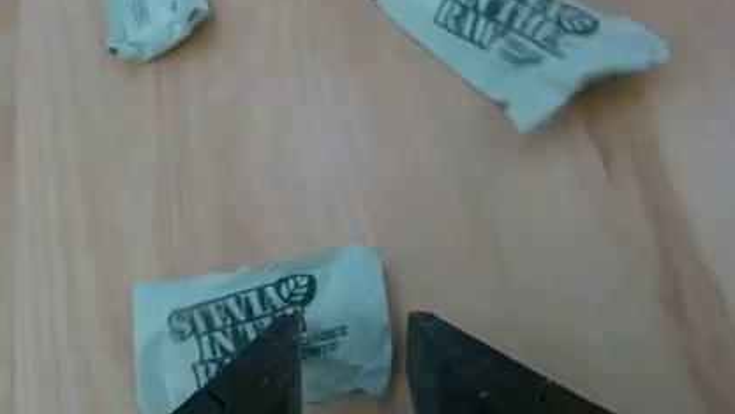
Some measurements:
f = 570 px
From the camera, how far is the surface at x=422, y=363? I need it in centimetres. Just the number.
9.8
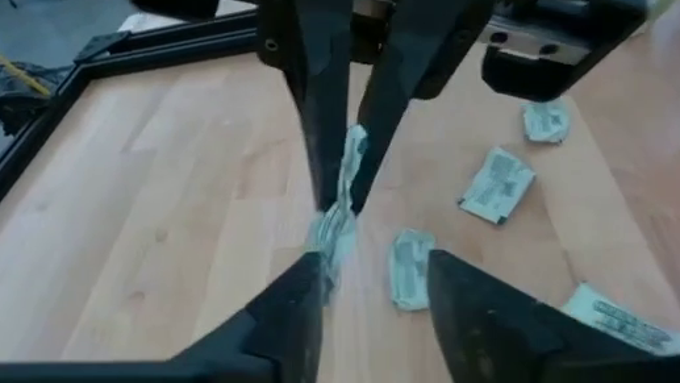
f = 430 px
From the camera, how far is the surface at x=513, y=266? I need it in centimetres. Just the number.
26.2
